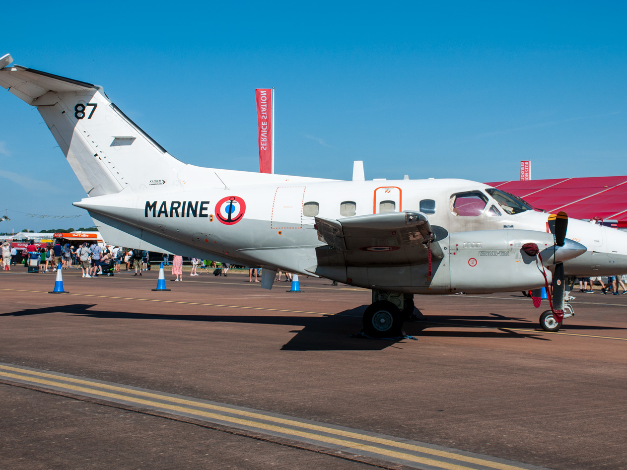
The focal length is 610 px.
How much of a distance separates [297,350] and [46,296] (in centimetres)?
1404

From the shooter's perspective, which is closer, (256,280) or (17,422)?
(17,422)

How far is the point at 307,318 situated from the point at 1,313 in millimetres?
7670

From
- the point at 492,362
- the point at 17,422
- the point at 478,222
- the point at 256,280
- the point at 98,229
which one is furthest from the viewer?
the point at 256,280

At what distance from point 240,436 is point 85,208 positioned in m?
10.2

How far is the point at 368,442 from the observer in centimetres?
520

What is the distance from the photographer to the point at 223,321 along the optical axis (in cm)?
1439

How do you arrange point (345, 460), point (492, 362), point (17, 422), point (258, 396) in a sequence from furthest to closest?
point (492, 362) → point (258, 396) → point (17, 422) → point (345, 460)

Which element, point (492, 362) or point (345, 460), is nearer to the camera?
point (345, 460)

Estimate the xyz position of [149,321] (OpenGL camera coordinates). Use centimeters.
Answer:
(-376, -199, -1413)

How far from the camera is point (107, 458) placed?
15.9ft

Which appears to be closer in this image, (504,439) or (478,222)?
(504,439)

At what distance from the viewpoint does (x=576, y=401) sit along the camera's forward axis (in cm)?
665

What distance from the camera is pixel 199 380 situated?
781 centimetres

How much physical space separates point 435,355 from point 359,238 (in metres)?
2.54

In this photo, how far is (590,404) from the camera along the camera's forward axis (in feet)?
21.4

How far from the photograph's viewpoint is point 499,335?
39.7ft

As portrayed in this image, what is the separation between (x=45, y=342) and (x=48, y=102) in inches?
255

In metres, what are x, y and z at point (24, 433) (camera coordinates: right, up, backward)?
(-2.57, -1.76, -5.53)

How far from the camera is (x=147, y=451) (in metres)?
4.98

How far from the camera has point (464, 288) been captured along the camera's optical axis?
37.3 ft

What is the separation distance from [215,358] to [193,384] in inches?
72.5

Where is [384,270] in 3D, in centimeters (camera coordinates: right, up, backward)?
(139, -69, -1170)
